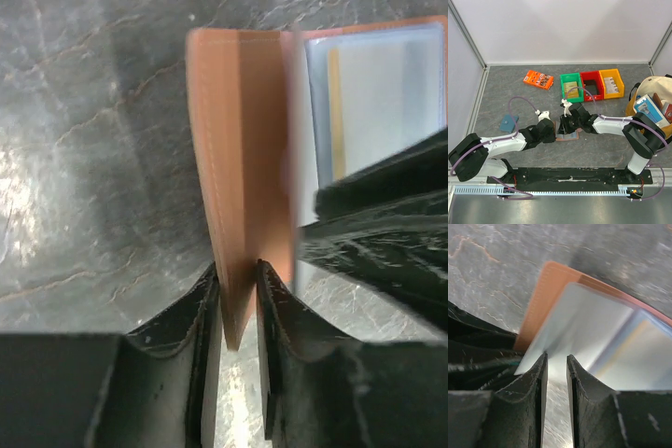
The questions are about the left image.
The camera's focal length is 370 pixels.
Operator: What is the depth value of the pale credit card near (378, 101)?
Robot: 0.158 m.
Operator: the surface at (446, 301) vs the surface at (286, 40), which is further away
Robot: The surface at (286, 40).
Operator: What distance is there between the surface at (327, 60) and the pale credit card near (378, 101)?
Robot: 0.030 m.
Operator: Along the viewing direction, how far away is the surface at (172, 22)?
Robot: 0.136 m.
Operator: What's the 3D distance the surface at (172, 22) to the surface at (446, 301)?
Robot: 0.132 m.
